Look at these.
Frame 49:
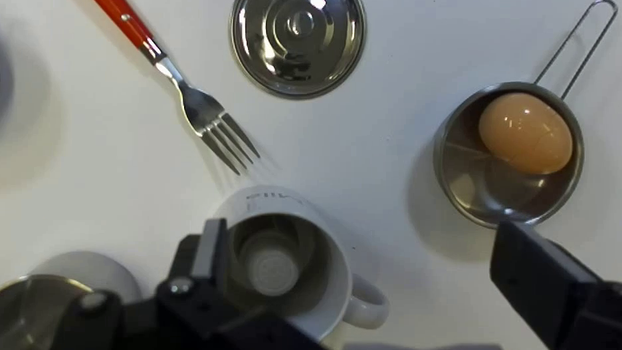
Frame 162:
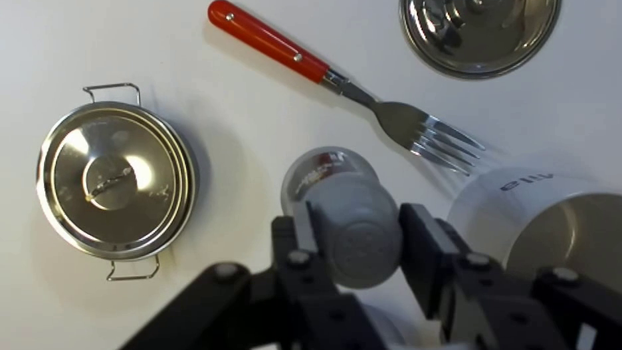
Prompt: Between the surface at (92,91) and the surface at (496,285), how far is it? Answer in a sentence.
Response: The 3D distance between the surface at (496,285) and the surface at (92,91) comes to 297 millimeters.

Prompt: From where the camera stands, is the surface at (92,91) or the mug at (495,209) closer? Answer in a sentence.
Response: Of the surface at (92,91) and the mug at (495,209), the shallower in depth is the mug at (495,209).

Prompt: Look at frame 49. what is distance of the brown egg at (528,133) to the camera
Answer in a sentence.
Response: Measured from the camera, the brown egg at (528,133) is 325 millimeters away.

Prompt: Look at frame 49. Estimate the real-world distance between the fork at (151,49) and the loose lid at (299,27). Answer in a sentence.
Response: The distance of the fork at (151,49) from the loose lid at (299,27) is about 100 millimeters.

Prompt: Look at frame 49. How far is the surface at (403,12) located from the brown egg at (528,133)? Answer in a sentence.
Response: Measured point to point, the surface at (403,12) and the brown egg at (528,133) are 114 millimeters apart.

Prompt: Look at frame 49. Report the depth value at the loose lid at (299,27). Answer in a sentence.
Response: The camera depth at the loose lid at (299,27) is 331 millimeters.

